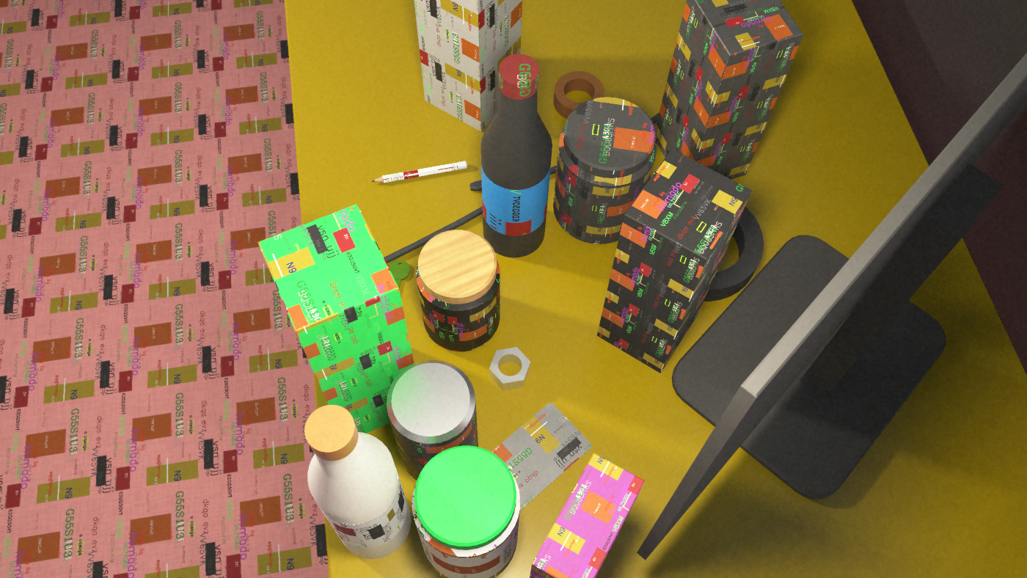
Which of the nut located at (507, 357) and the bottle located at (356, 484) is the camera farther from?
the nut
Which of the surface at (472, 37) and the surface at (399, 1) is the camera farther from?
the surface at (399, 1)
Which of the surface at (688, 211) and the pencil located at (422, 172) is the camera farther from?
the pencil located at (422, 172)
Which of the surface at (392, 368) and the surface at (552, 188) is the camera farther from?
the surface at (552, 188)
What's the depth of the surface at (882, 401) in this frame in inches?
31.7 inches
the camera and the surface at (788, 255) more than 20 inches apart? Return a boolean.
true
